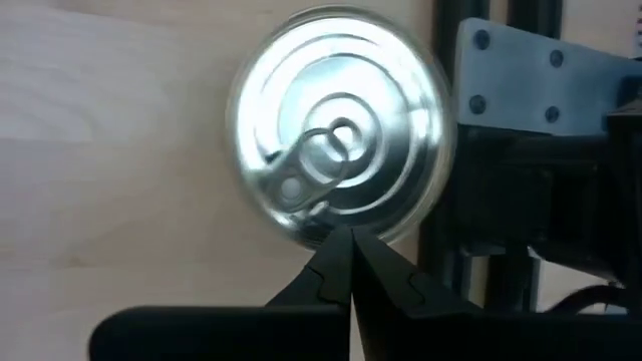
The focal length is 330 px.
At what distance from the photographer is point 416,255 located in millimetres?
171

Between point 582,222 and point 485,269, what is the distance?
88 mm

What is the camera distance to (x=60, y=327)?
124 mm

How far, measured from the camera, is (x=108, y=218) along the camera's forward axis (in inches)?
4.98

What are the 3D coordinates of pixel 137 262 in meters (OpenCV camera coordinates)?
(-0.075, 0.033, 0.132)

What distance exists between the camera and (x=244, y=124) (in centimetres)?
11.3

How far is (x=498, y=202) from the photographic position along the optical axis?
0.425ft

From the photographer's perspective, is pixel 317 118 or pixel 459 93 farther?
pixel 459 93

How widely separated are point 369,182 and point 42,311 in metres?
0.133

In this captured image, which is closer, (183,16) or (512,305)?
(183,16)

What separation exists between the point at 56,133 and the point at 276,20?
97 mm

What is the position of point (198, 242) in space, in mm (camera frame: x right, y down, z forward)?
(-54, 26, 140)

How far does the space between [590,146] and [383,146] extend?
7.1cm

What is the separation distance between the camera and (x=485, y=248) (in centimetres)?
16.8

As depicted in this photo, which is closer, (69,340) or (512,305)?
(69,340)

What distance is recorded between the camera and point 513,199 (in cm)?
12.3

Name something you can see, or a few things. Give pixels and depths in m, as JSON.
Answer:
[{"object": "silver pull-tab tin", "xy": [339, 155], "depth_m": 0.119}]

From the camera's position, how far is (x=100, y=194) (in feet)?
0.409
